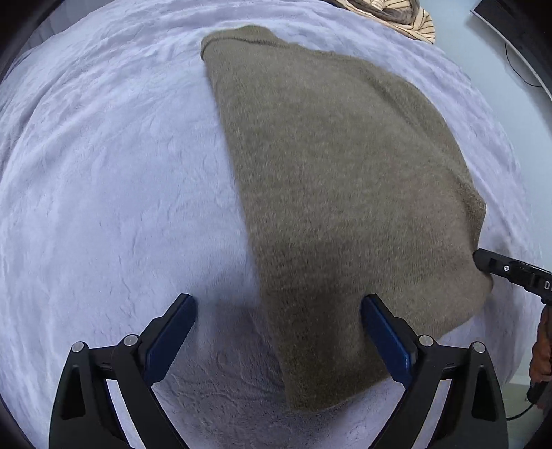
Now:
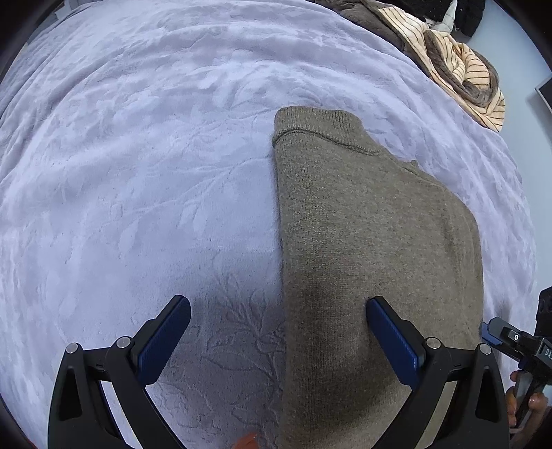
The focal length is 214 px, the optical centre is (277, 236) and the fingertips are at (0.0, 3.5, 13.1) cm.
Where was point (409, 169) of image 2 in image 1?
[322, 53]
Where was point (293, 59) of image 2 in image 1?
[216, 22]
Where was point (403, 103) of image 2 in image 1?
[315, 24]
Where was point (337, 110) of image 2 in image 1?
[247, 26]
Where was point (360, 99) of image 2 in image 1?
[275, 27]
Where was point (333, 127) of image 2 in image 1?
[244, 33]
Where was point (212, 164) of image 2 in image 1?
[161, 92]
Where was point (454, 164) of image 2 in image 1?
[378, 55]
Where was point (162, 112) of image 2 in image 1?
[119, 79]
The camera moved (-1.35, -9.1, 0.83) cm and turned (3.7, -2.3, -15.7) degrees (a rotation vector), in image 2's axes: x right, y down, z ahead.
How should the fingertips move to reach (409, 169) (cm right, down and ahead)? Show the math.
Same point in image 1: (322, 53)
Lens distortion: too large to triangulate
Estimated depth ≈ 15.0 cm
Right of the camera ≈ 11.3 cm
Down from the camera ≈ -5.7 cm
Offset = (right, down, depth) - fingertips = (11.3, -5.7, 15.0) - (0.0, 3.5, 13.1) = (11.3, -9.2, 1.9) cm
Between the fingers? no
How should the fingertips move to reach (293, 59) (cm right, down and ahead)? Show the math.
Same point in image 1: (216, 22)
Lens distortion: too large to triangulate
Estimated depth ≈ 17.8 cm
Right of the camera ≈ 1.9 cm
Down from the camera ≈ -19.8 cm
Offset = (right, down, depth) - fingertips = (1.9, -19.8, 17.8) - (0.0, 3.5, 13.1) = (1.9, -23.3, 4.7) cm
Between the fingers? no
